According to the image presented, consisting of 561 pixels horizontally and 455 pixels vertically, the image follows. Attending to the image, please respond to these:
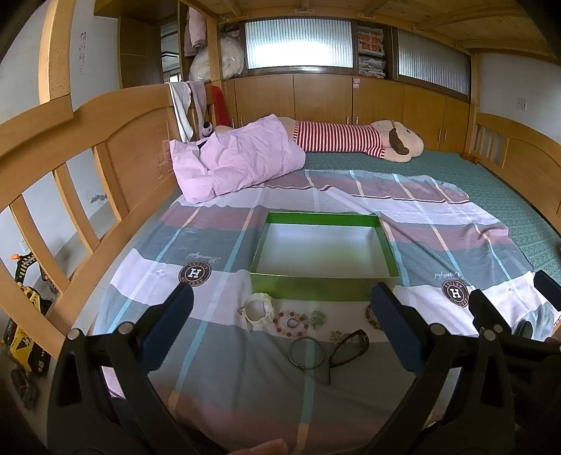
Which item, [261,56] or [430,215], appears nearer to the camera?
[430,215]

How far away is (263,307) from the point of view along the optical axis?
388 millimetres

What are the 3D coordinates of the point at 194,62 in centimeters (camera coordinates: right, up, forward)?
(-58.4, 109.0, 107.8)

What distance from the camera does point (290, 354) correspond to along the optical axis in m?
0.31

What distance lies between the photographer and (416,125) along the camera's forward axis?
1209 mm

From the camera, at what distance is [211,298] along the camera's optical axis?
16.03 inches

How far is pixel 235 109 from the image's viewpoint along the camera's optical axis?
1271 mm

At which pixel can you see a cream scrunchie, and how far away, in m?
(258, 310), 0.381 m

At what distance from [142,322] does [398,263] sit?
0.51m

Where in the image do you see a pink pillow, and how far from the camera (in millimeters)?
(235, 161), 778 millimeters

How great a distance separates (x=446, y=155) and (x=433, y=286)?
1362 mm

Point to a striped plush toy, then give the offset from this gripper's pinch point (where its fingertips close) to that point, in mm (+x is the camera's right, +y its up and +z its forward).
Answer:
(354, 140), offset (419, 501, 981)

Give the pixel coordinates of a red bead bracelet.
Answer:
[291,322]

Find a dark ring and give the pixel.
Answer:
(306, 354)

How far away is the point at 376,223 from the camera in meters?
0.49

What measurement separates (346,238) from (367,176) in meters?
0.44

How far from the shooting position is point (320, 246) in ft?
1.71

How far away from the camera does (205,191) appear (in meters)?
0.71

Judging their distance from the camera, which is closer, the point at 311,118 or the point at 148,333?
the point at 148,333

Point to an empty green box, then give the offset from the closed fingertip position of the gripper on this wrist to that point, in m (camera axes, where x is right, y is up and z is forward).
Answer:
(324, 289), offset (0.079, -0.085, 0.239)

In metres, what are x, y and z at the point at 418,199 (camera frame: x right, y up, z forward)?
(0.515, 0.086, 0.684)

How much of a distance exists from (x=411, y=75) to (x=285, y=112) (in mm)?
982

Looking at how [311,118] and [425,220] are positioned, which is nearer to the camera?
[425,220]
